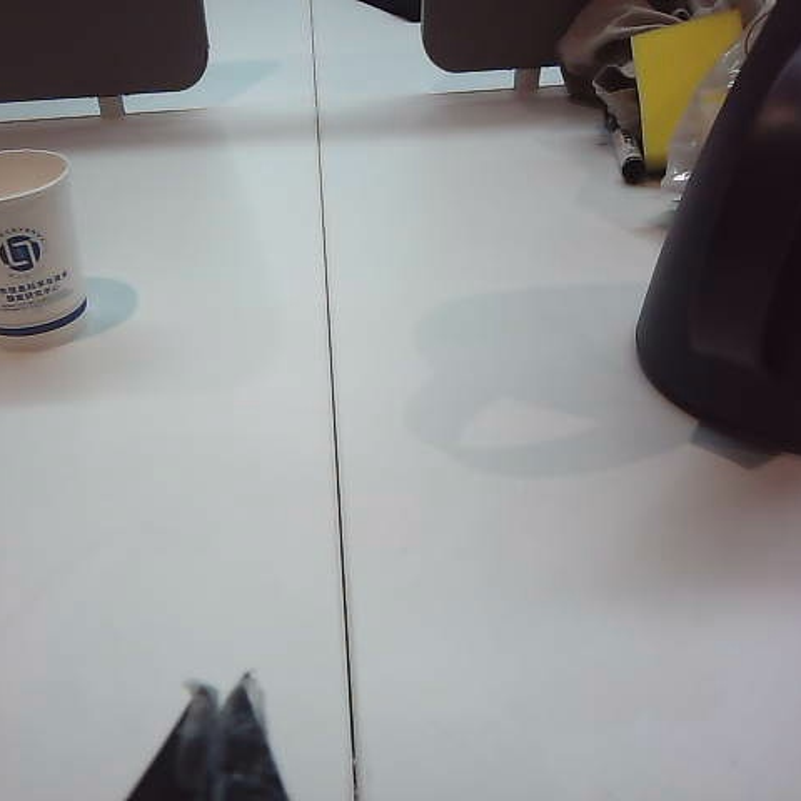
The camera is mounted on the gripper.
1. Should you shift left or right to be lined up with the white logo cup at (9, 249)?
left
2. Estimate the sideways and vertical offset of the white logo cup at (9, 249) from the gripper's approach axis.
left by 13.2 cm; down by 4.6 cm
